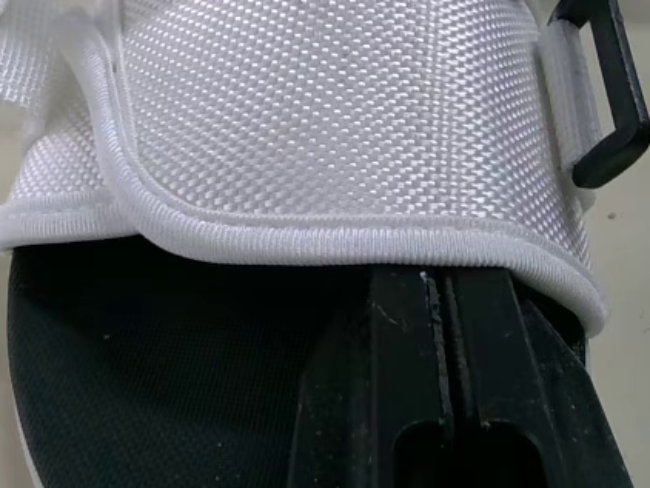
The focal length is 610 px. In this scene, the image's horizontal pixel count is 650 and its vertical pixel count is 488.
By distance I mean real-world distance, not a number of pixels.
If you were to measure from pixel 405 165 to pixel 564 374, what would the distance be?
1.26 inches

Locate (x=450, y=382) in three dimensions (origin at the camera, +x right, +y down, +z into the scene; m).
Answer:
(0.013, 0.014, 0.062)

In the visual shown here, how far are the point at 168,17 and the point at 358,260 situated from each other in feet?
0.188

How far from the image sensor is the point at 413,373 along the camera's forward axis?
0.062 meters

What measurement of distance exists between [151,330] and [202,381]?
0.50 inches

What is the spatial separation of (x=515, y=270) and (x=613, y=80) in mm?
43

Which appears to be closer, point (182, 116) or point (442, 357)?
point (442, 357)

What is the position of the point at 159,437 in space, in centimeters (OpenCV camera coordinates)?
(-2.5, 2.9, 9.6)

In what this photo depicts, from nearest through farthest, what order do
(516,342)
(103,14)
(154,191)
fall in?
(516,342)
(154,191)
(103,14)

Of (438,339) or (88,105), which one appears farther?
(88,105)

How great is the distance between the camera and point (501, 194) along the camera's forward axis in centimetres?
7.9

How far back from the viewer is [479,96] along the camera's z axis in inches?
3.39

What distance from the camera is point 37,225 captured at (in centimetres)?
10.3

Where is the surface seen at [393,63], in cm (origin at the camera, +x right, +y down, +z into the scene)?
(1.0, -2.6, 8.6)

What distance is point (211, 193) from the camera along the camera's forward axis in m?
0.083

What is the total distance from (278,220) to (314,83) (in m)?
0.022

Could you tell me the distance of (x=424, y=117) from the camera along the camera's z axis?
0.082 m

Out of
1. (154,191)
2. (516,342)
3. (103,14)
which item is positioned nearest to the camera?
(516,342)

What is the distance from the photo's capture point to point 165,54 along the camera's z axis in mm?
98

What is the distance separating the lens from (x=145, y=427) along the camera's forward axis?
9.7cm

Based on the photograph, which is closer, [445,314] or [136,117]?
[445,314]

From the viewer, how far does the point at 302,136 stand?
0.272 feet

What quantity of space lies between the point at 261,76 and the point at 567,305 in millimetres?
55
